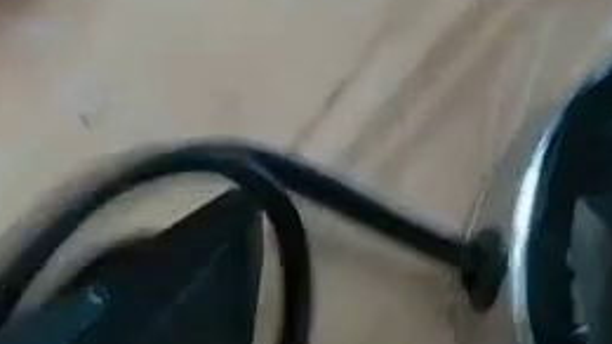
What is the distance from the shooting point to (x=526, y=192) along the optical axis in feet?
0.40

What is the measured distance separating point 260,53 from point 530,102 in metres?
0.05

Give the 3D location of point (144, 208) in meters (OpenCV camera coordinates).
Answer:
(-0.026, 0.006, 0.126)

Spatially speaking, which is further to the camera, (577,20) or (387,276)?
(577,20)

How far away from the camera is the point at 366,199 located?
0.422 ft

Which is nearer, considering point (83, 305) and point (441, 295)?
point (83, 305)

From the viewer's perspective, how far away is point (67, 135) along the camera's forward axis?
127 millimetres

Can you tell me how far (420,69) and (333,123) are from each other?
20 millimetres

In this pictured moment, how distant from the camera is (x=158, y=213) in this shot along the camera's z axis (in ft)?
0.41

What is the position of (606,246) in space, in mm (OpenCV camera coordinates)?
(37, 9, 93)

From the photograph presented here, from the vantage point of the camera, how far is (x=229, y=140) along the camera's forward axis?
13.1 cm

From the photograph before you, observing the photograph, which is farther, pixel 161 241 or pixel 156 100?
pixel 156 100

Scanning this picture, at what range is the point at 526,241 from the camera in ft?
0.39

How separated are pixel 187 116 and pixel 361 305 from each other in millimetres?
43

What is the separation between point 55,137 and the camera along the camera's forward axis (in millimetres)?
127

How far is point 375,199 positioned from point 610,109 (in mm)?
42

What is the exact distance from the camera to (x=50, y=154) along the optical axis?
0.413ft

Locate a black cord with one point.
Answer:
(278, 217)
